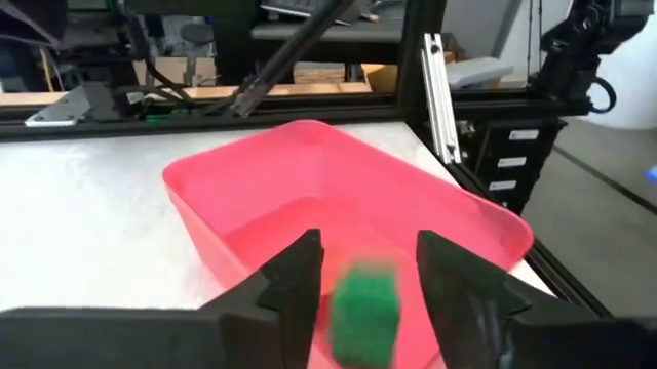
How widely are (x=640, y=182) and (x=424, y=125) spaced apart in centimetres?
202.7

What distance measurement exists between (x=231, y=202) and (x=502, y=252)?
0.601ft

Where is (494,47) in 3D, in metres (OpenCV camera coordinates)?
(0.548, -0.473, 1.110)

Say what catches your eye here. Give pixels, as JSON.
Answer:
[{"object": "small green block", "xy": [364, 309]}]

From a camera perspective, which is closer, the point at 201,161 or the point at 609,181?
the point at 201,161

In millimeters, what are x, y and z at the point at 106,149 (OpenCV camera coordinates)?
(-244, -42, 357)

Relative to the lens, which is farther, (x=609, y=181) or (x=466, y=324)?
(x=609, y=181)

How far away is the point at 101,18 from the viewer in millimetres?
319

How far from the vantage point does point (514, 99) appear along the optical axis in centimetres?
49.1

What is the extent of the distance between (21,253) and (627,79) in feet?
9.993

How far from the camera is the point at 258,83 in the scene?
37.8 cm

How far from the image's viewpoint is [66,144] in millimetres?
365

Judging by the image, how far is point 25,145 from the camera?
35.9 centimetres

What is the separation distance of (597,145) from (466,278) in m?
2.669

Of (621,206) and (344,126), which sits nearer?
(344,126)

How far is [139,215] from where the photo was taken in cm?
27.0

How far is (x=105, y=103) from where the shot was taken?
0.366 meters

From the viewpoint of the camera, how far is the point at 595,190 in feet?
5.547
